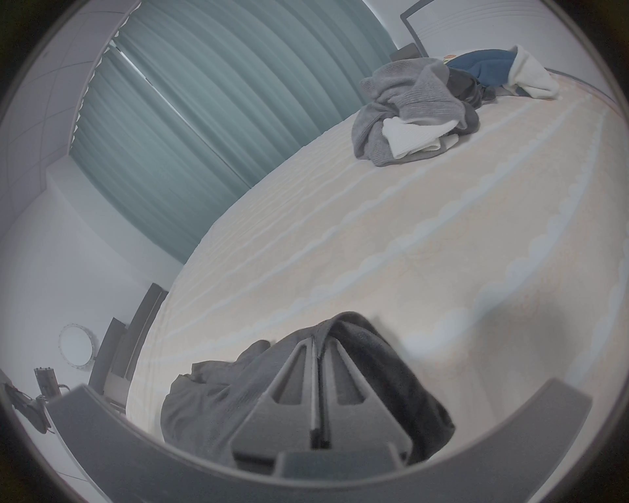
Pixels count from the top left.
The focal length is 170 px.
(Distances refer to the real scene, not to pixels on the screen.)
Operator: How far is the spot at <403, 142> from the spot at <282, 249>?
Robot: roughly 229 mm
Operator: depth from camera for the spot at <432, 218>
Robot: It's 132 mm away.
Operator: Give me the direct distance from the spot at <270, 326> to the spot at <452, 323>.
Robot: Around 162 mm.
Operator: Distance of the spot at <423, 236> relative to the spot at <225, 251>?
Robot: Estimated: 485 mm.
